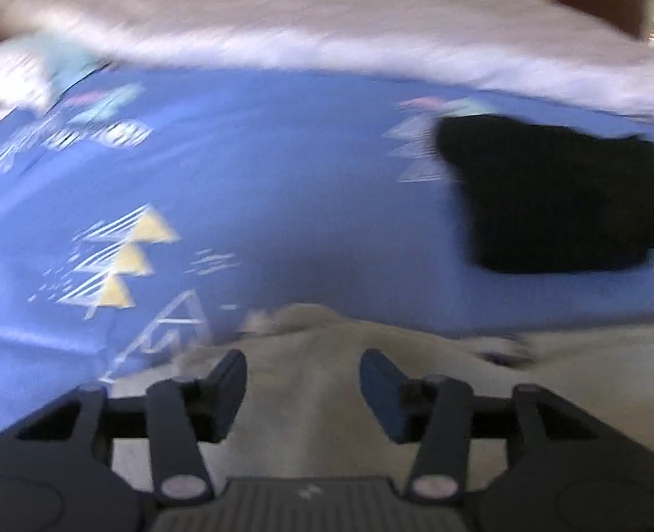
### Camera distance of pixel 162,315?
Roughly 11.1 in

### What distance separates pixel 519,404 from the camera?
Roughly 3.4 in

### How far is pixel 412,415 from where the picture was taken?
Roughly 3.8 in

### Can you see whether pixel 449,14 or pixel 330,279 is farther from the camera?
Pixel 449,14

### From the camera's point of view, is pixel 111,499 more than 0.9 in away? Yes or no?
Yes

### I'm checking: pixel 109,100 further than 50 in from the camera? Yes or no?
No

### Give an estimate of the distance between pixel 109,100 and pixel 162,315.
Roughly 19.8 in

